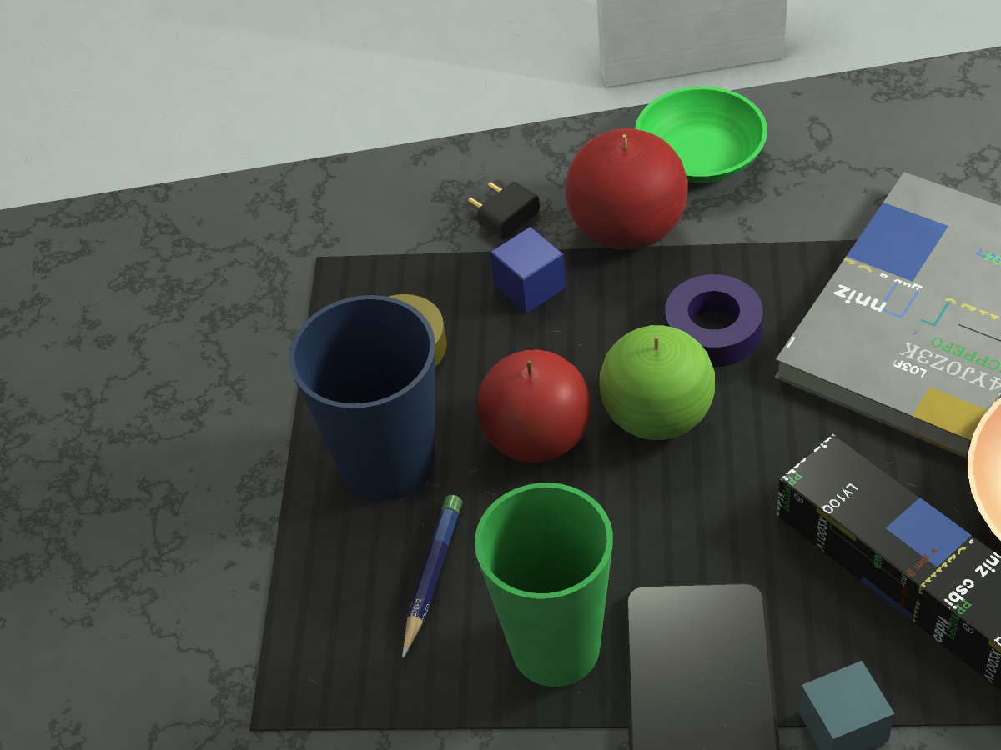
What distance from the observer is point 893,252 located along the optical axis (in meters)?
1.044

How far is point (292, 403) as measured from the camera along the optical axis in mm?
1032

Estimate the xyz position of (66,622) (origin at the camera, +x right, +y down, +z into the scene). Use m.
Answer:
(-0.247, 0.141, 0.944)

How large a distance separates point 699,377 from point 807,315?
10.6 cm

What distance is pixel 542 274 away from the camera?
1046 mm

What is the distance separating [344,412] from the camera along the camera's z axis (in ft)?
2.936

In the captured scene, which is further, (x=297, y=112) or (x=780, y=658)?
(x=297, y=112)

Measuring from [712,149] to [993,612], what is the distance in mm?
410

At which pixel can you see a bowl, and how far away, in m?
[707, 130], 1.150 m

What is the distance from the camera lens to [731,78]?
2.551 metres

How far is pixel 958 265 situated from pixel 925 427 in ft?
0.409

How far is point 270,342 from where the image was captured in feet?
3.494

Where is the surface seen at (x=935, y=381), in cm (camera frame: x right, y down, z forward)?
(25.6, 0.4, 97.7)

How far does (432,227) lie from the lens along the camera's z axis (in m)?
1.118

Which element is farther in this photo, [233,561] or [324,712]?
[233,561]

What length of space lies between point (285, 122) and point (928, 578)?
185.7 cm

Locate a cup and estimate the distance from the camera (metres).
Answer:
(547, 559), 0.885 metres

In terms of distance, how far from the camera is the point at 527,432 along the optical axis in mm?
945

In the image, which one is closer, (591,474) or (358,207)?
(591,474)
